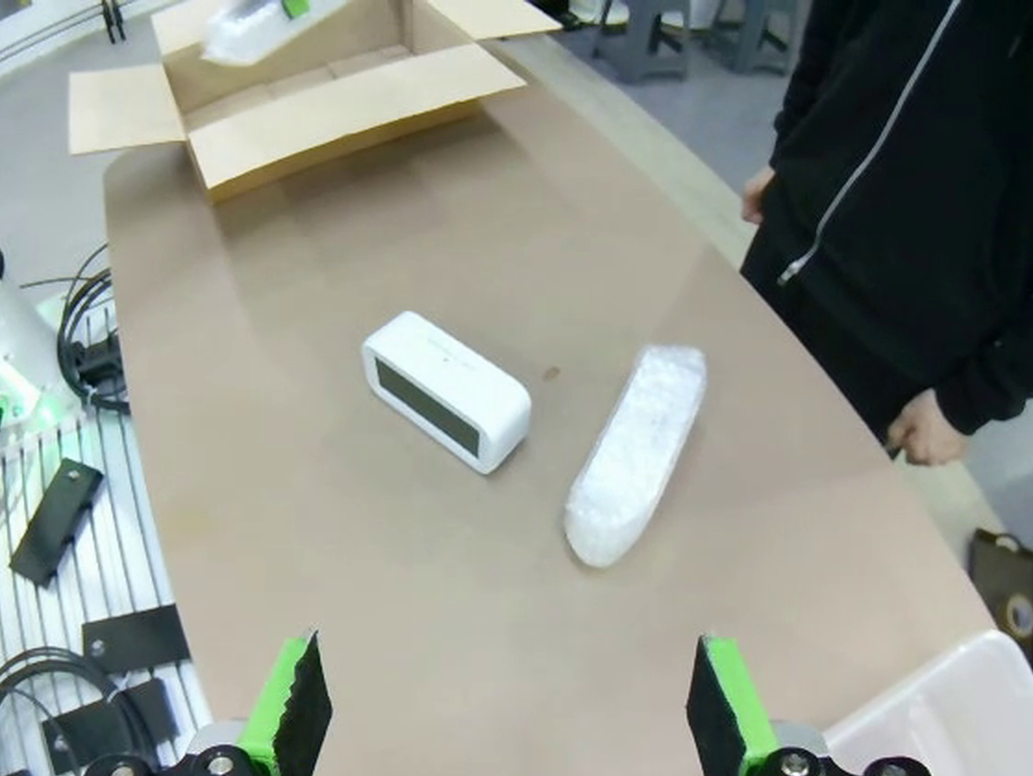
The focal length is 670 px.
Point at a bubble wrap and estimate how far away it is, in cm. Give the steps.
Location: (617, 489)
Edges: (600, 435), (671, 471)
Size in pixels = √((671 − 600)² + (471 − 435)²) = 80 px
Actual size ≈ 5.4 cm
Depth = focal length × actual size / size in pixels = 670 × 5.4 / 80 = 45.2 cm
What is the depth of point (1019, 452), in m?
1.647
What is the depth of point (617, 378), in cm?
56.7
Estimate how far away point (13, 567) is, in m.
0.620
